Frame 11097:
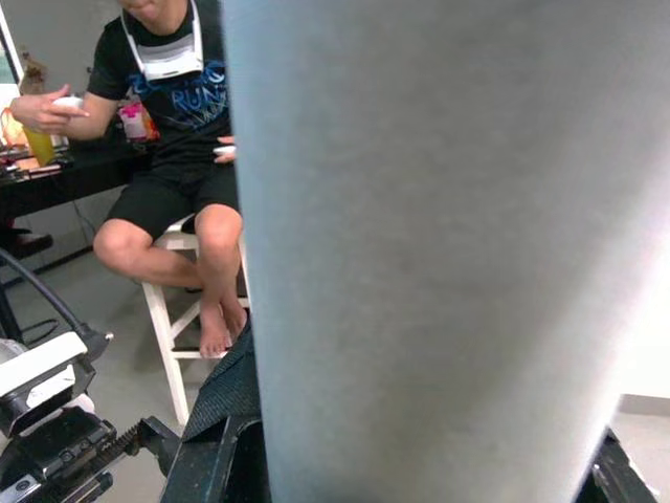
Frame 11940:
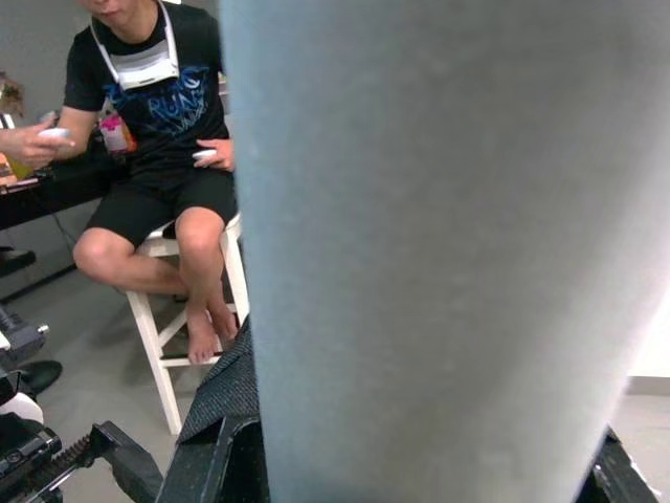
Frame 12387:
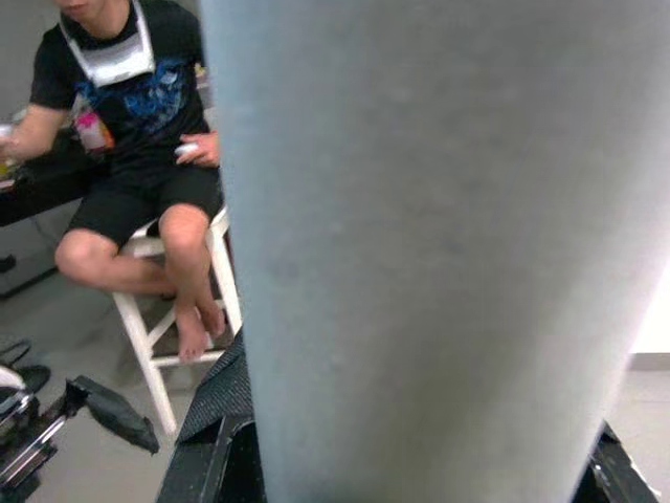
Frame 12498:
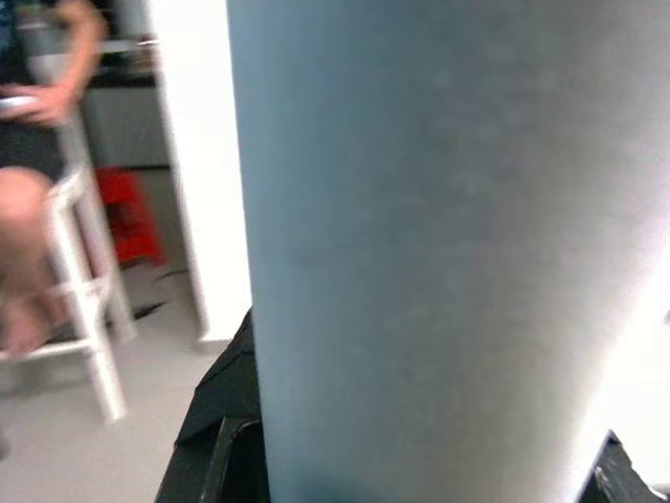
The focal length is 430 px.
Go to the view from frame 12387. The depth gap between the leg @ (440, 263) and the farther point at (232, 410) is two centimetres.
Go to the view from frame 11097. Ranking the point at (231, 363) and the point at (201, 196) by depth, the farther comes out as the point at (201, 196).
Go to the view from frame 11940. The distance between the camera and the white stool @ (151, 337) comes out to one hundred twenty centimetres.
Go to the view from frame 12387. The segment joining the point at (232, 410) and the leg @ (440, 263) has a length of four centimetres.
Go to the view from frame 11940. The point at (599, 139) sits four centimetres from the camera.
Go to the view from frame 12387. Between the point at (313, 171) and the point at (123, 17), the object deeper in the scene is the point at (123, 17).
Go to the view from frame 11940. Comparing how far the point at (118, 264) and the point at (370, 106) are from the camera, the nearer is the point at (370, 106).
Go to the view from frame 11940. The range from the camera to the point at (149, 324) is one hundred nineteen centimetres.
